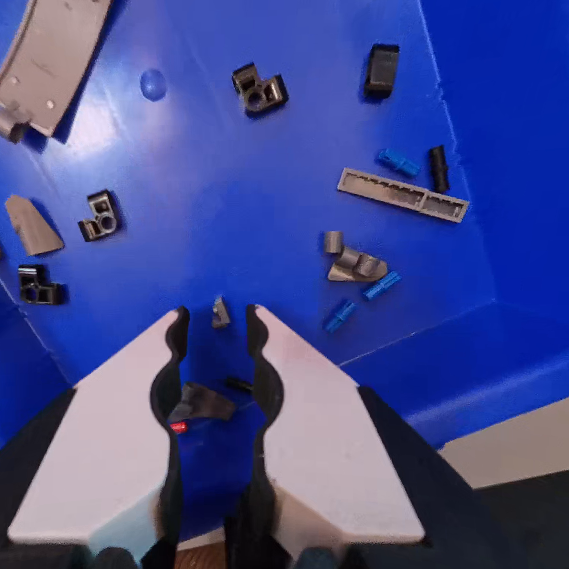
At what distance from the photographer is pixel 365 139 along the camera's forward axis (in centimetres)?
16.2

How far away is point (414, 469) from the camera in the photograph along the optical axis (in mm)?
73

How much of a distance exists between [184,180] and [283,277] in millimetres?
54

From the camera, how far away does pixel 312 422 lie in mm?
82

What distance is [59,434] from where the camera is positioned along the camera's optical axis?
0.070m

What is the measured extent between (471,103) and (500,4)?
0.090ft

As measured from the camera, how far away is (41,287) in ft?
0.465

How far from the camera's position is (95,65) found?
14.2cm

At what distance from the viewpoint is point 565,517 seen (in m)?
0.295

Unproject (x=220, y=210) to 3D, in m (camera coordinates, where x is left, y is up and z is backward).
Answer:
(0.026, 0.028, -0.157)

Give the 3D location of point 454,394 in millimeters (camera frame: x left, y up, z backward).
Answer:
(-56, -38, -136)

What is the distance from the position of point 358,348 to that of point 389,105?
0.305 feet

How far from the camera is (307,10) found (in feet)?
0.497

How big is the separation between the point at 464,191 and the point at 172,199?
113 mm

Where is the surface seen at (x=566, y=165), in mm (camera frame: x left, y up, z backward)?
(-77, 31, -131)

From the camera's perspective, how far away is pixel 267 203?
0.523 ft
